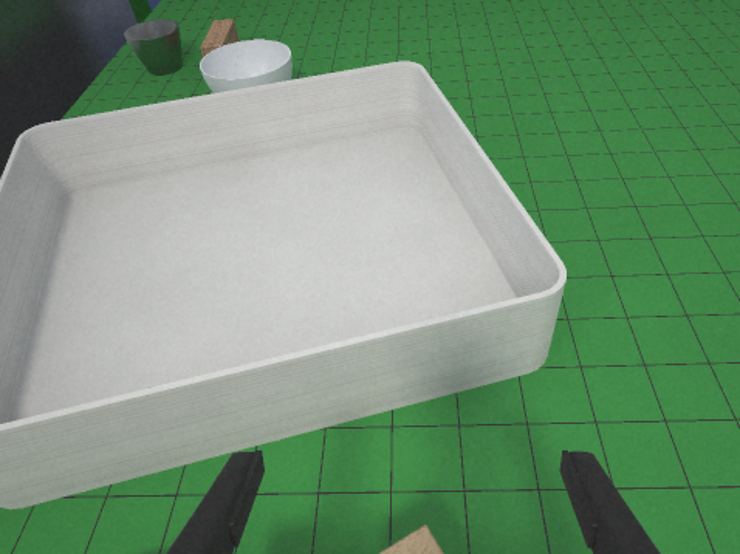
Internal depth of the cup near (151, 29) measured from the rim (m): 0.039
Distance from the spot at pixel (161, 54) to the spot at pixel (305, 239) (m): 0.380
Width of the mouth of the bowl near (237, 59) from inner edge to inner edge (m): 0.093
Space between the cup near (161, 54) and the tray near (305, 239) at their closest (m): 0.219
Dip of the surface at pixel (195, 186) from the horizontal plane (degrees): 0
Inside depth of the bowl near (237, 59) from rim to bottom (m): 0.047
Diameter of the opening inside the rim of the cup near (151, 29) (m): 0.058
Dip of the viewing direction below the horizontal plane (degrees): 45
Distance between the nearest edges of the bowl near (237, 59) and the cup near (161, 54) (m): 0.088
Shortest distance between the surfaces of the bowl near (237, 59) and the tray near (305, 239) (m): 0.070
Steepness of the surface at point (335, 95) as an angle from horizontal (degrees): 90
